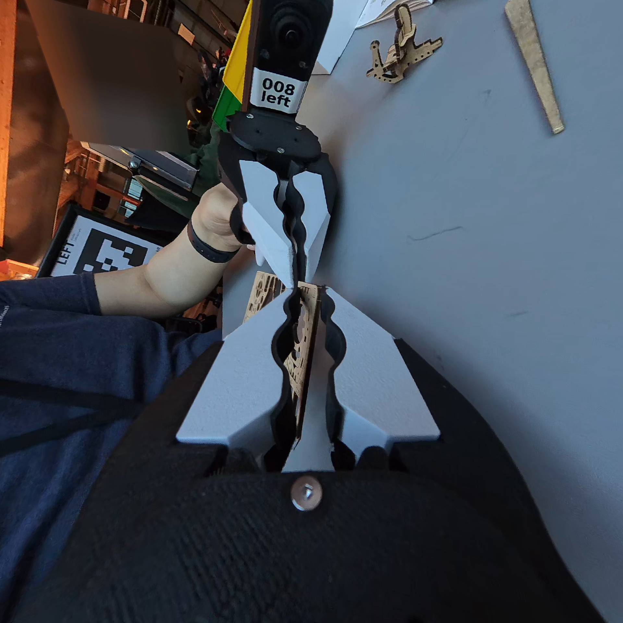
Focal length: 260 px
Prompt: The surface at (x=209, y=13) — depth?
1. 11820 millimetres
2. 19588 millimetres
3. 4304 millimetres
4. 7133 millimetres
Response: 3

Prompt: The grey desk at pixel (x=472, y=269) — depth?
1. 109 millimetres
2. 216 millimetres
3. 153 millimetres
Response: 1

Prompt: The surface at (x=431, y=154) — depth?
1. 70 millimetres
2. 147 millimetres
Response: 2

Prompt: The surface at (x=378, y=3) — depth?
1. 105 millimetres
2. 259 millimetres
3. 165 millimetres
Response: 2

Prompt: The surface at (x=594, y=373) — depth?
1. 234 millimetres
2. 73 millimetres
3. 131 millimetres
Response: 2

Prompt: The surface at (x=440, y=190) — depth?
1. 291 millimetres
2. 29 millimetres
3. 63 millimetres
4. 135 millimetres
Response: 4

